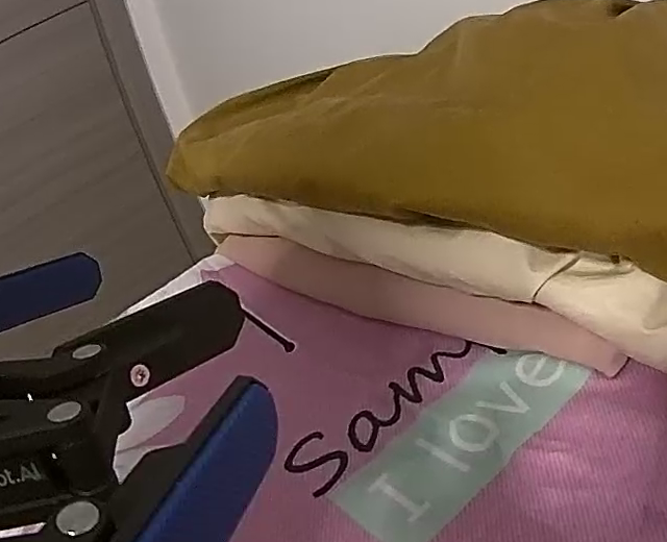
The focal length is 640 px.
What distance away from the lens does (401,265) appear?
10.88 inches

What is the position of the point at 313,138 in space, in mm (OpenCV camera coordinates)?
(-11, -64, 313)

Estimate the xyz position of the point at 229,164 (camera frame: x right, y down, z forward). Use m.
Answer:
(-0.062, -0.060, 0.371)

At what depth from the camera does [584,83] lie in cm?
23.4

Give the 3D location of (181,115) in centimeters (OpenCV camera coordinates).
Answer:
(-34.0, -32.1, 134.3)

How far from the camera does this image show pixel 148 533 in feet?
0.253

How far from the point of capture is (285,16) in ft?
2.698

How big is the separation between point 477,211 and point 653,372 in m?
0.093

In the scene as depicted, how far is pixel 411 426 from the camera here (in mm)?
254

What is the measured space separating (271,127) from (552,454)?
9.07 inches

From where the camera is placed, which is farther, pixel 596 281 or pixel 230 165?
pixel 230 165

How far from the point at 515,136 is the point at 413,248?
63 millimetres

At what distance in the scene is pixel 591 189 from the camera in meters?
0.209

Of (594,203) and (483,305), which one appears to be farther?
(483,305)

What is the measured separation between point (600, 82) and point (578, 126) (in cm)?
2.4

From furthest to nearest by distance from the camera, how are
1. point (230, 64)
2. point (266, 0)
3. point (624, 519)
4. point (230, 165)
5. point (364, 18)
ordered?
point (230, 64) > point (266, 0) > point (364, 18) > point (230, 165) > point (624, 519)

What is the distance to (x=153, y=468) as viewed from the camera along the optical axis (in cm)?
9.0

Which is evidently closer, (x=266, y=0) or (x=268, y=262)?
(x=268, y=262)

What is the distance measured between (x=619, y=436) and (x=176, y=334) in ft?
0.509

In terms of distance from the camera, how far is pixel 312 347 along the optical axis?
12.84 inches

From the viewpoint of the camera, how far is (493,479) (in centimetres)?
21.7

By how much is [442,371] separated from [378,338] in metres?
0.047

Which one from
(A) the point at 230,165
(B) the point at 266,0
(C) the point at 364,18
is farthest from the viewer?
(B) the point at 266,0
